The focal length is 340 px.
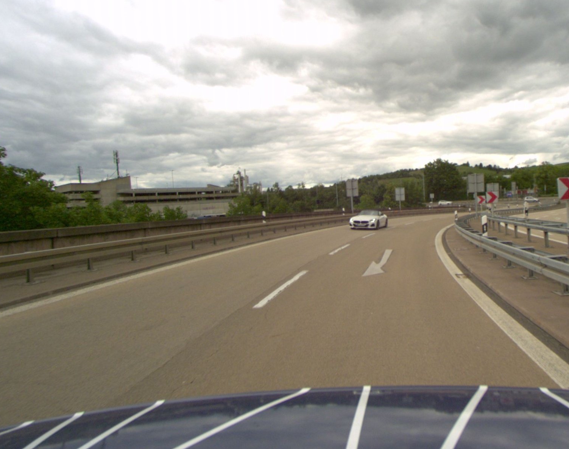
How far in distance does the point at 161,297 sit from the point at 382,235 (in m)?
13.1

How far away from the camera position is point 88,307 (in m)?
6.92

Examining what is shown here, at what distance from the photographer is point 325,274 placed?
8.56m

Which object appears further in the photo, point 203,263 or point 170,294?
point 203,263

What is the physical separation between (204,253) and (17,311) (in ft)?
20.6

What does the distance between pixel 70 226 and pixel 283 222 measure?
1196 centimetres

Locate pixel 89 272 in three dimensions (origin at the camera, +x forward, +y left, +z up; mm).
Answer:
(9382, 4286, -1109)

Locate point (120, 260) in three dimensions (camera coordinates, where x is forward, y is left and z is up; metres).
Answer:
(11.62, 4.54, -1.04)

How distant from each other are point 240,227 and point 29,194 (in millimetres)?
10672

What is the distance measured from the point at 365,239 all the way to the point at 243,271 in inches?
341

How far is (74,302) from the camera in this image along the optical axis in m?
7.40

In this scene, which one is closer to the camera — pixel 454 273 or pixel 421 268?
pixel 454 273

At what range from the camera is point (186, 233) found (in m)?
14.4

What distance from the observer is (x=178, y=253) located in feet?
43.1

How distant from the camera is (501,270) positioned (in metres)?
7.23

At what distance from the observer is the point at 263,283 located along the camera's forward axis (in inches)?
316

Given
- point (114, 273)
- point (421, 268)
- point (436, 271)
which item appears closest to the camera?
point (436, 271)

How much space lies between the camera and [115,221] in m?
23.0

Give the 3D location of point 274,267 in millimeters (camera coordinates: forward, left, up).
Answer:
(9968, 139, -1189)

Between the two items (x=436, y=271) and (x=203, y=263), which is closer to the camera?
(x=436, y=271)

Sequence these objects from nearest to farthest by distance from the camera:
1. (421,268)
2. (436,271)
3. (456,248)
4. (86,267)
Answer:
(436,271) < (421,268) < (86,267) < (456,248)

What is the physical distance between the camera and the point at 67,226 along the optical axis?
23197 mm

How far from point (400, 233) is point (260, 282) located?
12686 mm
